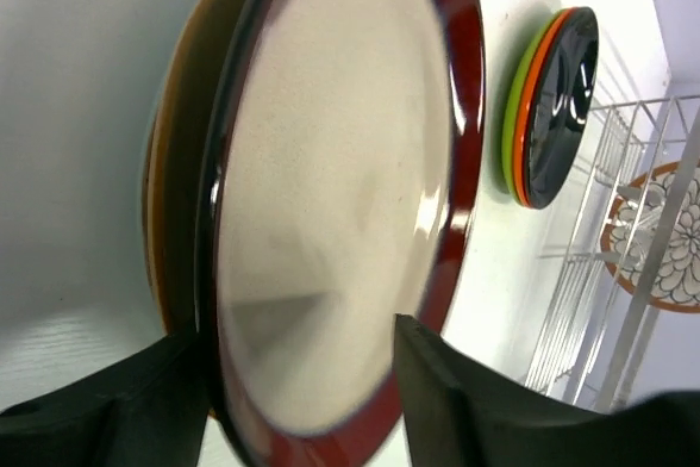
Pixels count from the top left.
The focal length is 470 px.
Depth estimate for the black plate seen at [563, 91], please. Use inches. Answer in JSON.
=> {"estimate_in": 14.5}
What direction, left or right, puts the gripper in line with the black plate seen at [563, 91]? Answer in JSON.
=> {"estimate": "right"}
